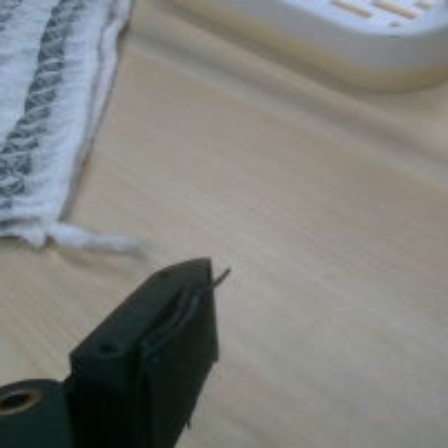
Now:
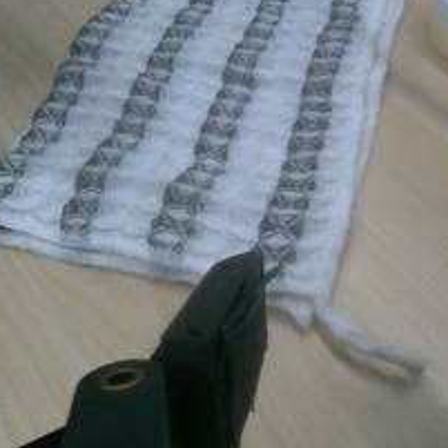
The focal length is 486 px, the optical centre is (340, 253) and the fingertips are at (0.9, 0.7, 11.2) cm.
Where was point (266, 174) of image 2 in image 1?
[1, 132]
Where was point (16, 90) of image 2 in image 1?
out of view
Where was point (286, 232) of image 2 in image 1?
[15, 172]
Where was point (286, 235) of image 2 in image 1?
[16, 174]
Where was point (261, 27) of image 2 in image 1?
[0, 12]
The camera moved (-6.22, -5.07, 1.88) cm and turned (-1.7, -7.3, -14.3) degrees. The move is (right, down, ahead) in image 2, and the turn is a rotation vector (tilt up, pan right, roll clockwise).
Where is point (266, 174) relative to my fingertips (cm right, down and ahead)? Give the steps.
In image 1: (1, 132)
Lens distortion: small
Without the rotation = (1, 132) rotated by (1.7, 7.3, 14.3) degrees = (121, 58)
Disparity in x = 121 − 266 = -145 px
Pixels from centre = 121 − 340 = -219 px
Depth = (focal length × move right − pixels from centre × move ahead) / disparity = (486 × (-6.22) − (-219) × 1.88) / (-145) = (-3022.92 − (-411.72)) / (-145) = -2611.2 / (-145) = 18.0 cm
Right of the camera = (x − centre x) × depth / focal length = (266 − 340) × 18.0 / 486 = -2.7 cm
Down from the camera = (y − centre y) × depth / focal length = (174 − 253) × 18.0 / 486 = -2.9 cm
From the fingertips = (right, down, depth) − fingertips = (-2.7, -2.9, 18.0) − (0.9, 0.7, 11.2) = (-3.6, -3.6, 6.8) cm
Would closing now pinch that exact spot? no
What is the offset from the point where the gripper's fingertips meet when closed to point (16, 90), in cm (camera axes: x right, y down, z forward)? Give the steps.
In image 1: out of view, so can't triangulate
Depth by eye ≈ 21.1 cm
Right of the camera ≈ -14.2 cm
Down from the camera ≈ -7.2 cm
From the fingertips = (right, down, depth) − fingertips = (-14.2, -7.2, 21.1) − (0.9, 0.7, 11.2) = (-15.1, -7.9, 9.9) cm
Would closing now pinch that exact spot? no
